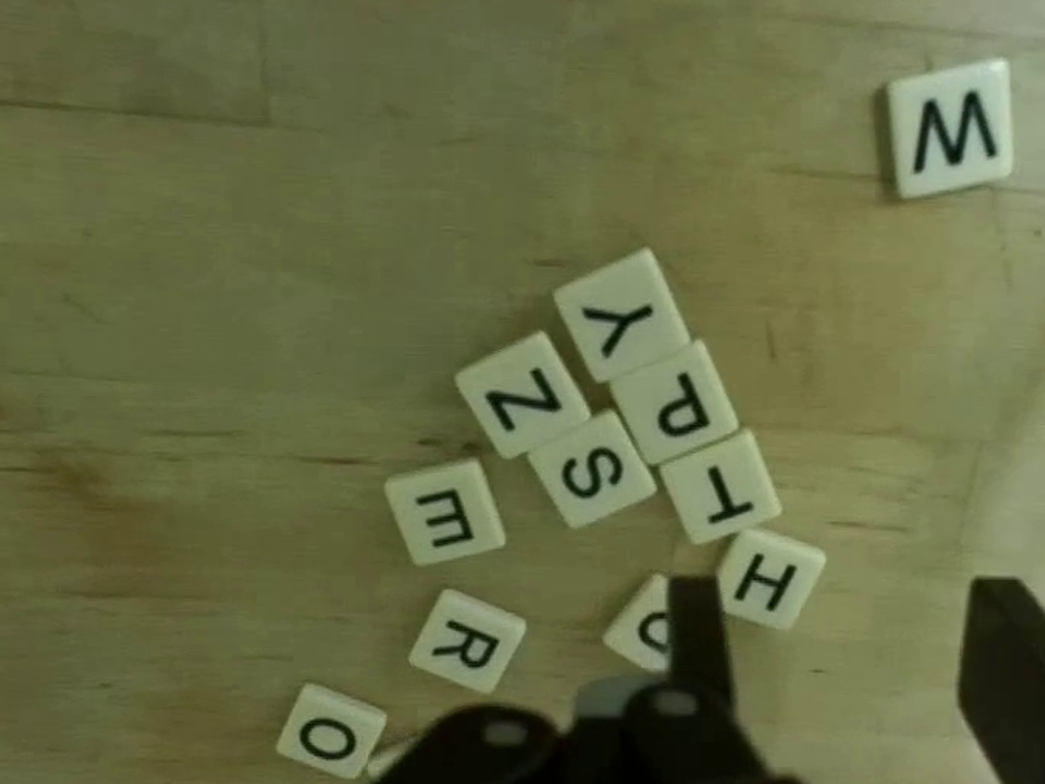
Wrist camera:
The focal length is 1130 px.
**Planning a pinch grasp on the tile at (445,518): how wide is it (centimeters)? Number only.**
1.9

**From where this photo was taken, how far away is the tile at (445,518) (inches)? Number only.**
8.5

